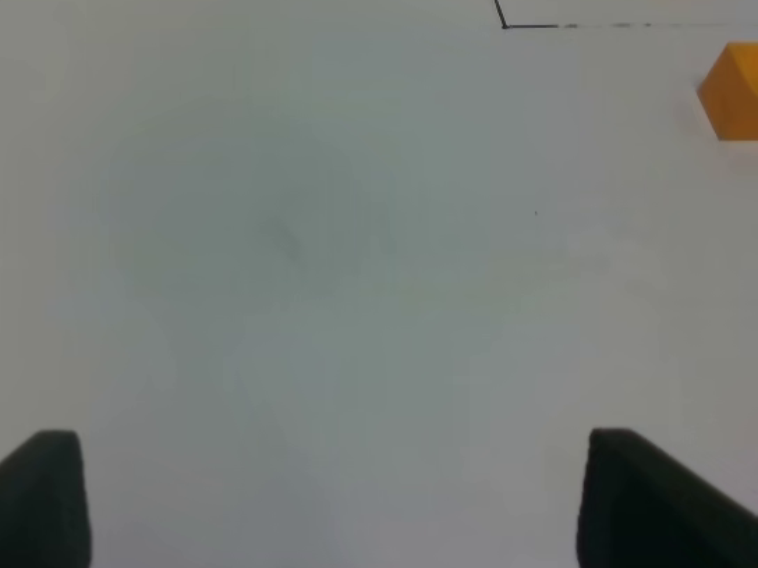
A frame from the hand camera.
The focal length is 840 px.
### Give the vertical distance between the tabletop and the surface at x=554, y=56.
0.0 cm.

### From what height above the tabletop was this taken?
33.3 cm.

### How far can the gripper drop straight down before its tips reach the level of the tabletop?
21.5 cm.

